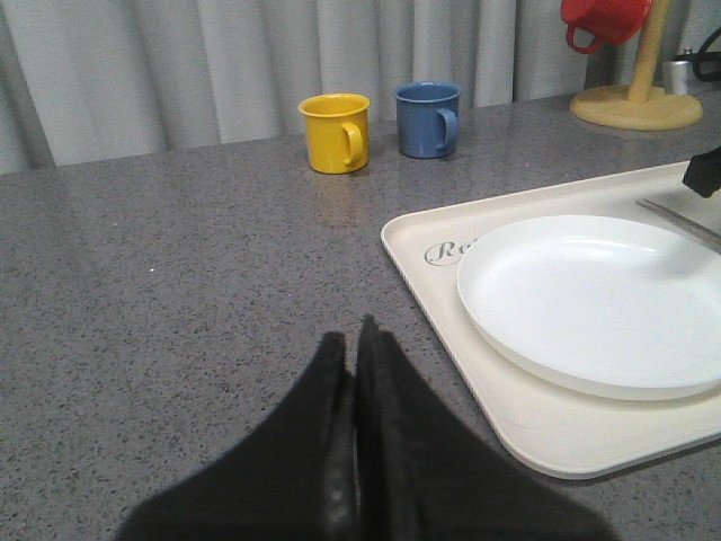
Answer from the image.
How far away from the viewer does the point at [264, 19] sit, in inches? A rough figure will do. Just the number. 26
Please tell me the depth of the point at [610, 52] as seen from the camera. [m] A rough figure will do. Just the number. 0.80
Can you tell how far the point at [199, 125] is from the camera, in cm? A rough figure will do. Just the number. 71
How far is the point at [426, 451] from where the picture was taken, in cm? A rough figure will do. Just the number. 7
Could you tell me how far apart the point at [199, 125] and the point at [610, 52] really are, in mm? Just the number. 584
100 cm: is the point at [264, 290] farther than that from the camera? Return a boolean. false
